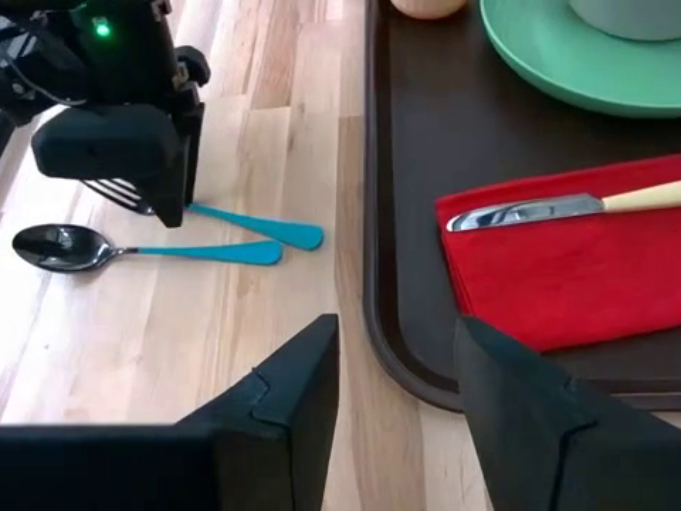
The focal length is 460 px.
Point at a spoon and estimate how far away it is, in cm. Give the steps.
Location: (67, 249)
Edge pixels: (13, 248), (281, 248)
Span in pixels = 281 − 13 = 268 px
Real span ≈ 19.6 cm
Distance from the camera = focal length × real span / span in pixels = 460 × 19.6 / 268 = 33.6 cm
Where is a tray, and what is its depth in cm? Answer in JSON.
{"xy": [467, 129], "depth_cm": 36.9}
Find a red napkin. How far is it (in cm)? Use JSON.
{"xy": [600, 277], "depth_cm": 28.9}
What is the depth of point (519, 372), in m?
0.075
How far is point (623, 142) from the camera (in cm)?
34.6
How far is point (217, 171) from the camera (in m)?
0.381
